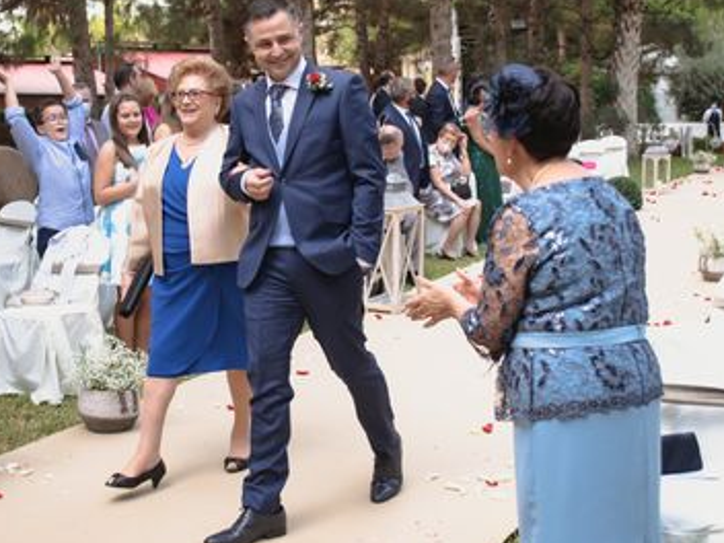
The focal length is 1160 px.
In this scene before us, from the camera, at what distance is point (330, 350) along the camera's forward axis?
15.1ft

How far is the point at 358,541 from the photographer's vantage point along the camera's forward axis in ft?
14.6

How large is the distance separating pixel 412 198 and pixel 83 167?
299 cm

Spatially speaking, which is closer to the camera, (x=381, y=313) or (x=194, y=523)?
(x=194, y=523)

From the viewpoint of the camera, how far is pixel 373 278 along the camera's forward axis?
31.8 ft

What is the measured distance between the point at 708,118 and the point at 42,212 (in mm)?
26913

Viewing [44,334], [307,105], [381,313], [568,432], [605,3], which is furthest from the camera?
[605,3]

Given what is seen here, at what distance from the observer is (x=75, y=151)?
8.10 metres

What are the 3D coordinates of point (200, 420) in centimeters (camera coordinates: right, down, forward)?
(-86, 79, 616)

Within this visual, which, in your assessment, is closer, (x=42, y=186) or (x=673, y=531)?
(x=673, y=531)

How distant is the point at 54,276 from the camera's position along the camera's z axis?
25.0ft

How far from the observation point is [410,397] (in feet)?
21.5

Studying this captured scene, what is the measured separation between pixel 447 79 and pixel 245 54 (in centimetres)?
1953

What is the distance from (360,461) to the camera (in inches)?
213

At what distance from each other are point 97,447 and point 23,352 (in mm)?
1357

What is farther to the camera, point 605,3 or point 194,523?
point 605,3

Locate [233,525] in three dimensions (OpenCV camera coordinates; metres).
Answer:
(-0.48, 0.95, 4.39)

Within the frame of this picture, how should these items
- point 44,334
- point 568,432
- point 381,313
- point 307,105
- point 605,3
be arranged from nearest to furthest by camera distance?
point 568,432
point 307,105
point 44,334
point 381,313
point 605,3

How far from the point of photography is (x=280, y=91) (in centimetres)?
450

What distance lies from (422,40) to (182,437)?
32.9 metres

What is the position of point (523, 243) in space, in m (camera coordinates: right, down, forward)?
(0.38, -0.07, 2.84)

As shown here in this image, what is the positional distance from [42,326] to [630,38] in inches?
894

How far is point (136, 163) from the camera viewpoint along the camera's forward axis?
715cm
